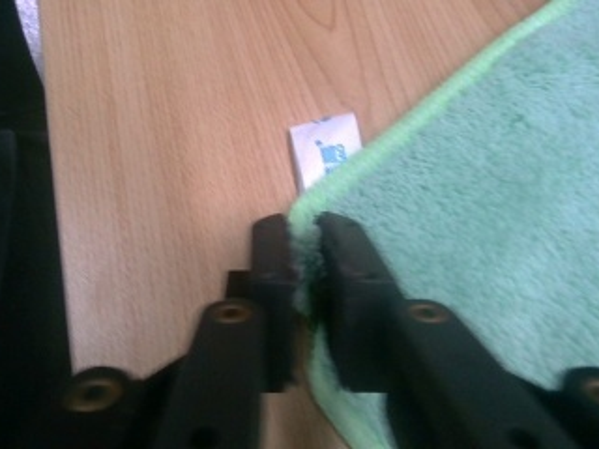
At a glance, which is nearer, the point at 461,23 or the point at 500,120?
the point at 500,120

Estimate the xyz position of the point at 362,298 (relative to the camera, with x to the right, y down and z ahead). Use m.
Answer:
(0.011, 0.013, 0.075)

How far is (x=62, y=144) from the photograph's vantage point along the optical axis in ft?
0.40

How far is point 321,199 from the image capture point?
104 mm

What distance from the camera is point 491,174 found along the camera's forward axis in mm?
110

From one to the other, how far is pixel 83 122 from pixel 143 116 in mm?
19

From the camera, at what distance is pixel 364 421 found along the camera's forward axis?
0.283ft

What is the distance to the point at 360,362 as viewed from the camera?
7.7 cm

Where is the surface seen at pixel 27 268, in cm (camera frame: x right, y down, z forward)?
(-9.2, 1.5, 13.0)

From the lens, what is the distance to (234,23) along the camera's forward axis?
0.472ft

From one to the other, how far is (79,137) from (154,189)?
0.103 ft

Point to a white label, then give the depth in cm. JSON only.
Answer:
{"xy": [324, 148], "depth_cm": 12.9}

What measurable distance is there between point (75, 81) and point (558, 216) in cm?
14.8

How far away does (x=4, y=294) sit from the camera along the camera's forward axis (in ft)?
0.41

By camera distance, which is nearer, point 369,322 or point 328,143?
point 369,322

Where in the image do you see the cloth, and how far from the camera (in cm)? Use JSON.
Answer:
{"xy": [506, 188], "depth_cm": 10.9}

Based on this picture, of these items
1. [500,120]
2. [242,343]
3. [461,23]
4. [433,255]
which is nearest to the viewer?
[242,343]

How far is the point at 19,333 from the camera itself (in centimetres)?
12.1

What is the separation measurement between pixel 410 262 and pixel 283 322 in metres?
0.04
